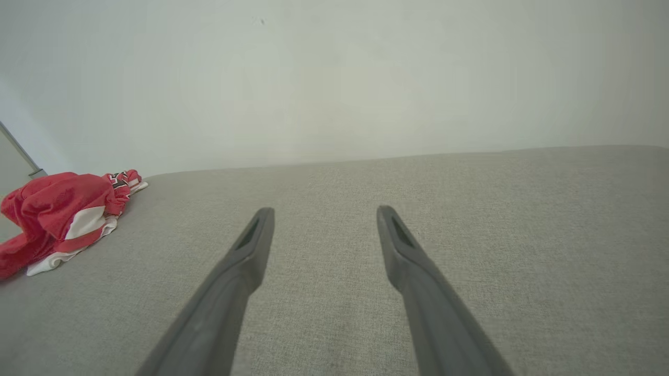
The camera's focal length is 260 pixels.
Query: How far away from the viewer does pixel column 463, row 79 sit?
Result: The distance between the lens and pixel column 463, row 79 is 468 millimeters.
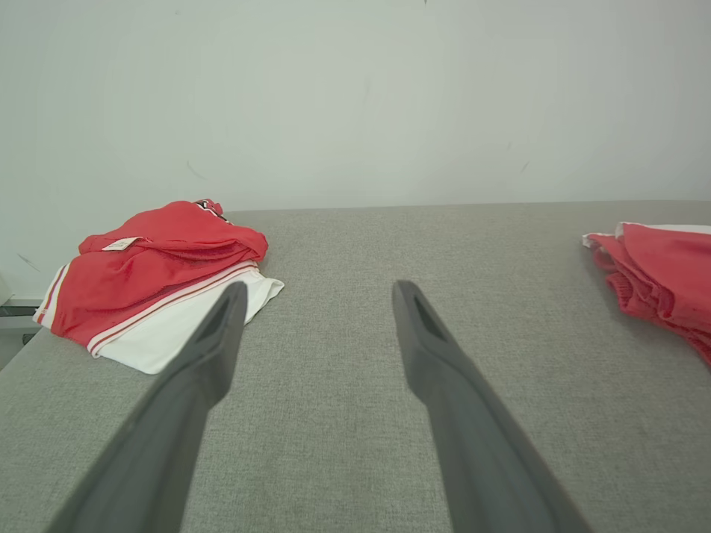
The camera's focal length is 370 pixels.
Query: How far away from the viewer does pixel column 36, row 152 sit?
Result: The distance between the lens and pixel column 36, row 152 is 618 millimeters.
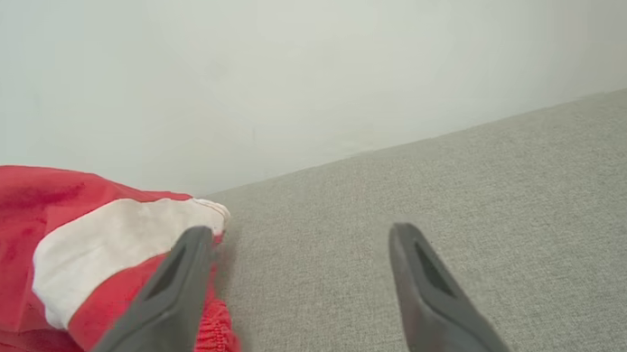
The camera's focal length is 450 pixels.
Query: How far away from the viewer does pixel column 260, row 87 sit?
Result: The distance between the lens and pixel column 260, row 87 is 581 millimeters.
